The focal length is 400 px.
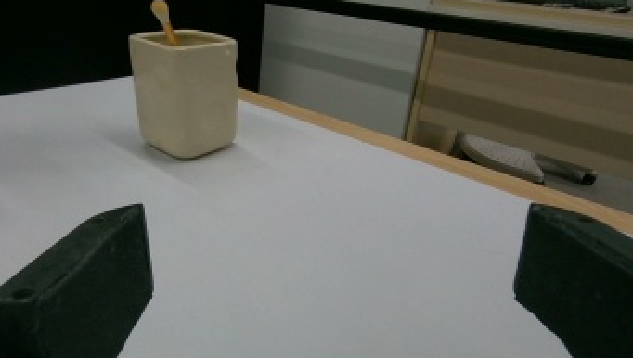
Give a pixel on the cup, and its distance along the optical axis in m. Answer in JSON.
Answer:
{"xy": [184, 91], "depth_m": 0.354}

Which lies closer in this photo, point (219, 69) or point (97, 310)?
point (97, 310)

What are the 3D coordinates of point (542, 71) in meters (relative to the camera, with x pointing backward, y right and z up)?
(-1.266, 0.687, 0.326)

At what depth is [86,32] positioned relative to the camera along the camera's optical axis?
1.024 metres

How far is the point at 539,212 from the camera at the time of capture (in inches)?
3.46

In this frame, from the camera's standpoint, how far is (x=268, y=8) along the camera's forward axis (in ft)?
5.851

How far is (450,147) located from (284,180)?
1.794 meters

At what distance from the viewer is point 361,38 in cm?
156.1

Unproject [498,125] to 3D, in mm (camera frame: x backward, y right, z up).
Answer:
(-1400, 615, 181)

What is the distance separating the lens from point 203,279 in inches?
9.64

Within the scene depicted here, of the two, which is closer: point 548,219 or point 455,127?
point 548,219

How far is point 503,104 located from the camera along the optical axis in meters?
1.368

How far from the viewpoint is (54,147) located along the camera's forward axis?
390mm

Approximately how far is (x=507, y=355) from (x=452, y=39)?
1360 mm

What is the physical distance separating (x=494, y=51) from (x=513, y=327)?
1.283 metres

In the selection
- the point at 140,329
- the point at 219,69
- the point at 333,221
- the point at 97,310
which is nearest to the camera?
the point at 97,310

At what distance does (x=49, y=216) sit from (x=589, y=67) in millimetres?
1370

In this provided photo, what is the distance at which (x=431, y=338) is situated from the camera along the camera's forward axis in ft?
0.729
